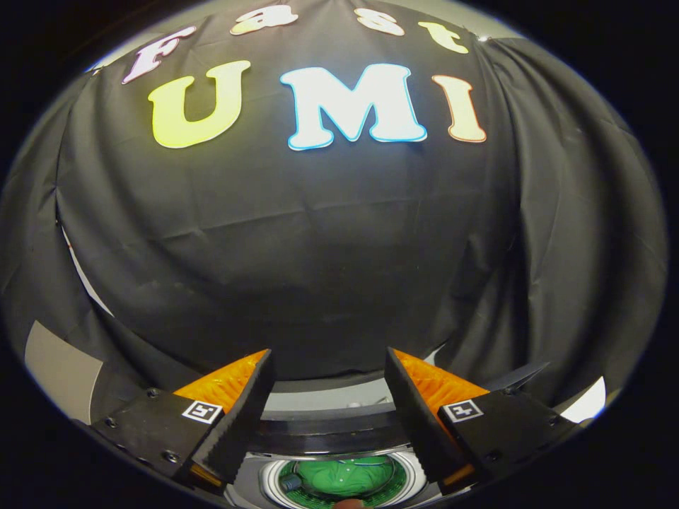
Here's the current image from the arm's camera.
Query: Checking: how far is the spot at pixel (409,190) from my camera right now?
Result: 618 mm.
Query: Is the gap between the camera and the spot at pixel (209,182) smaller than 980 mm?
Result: Yes.
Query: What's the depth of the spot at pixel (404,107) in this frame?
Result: 503 mm.
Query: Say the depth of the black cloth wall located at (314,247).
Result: 639 mm.
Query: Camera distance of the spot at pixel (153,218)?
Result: 517 mm.
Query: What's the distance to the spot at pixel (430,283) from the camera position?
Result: 789 mm.
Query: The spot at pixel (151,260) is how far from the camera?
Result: 559 mm.
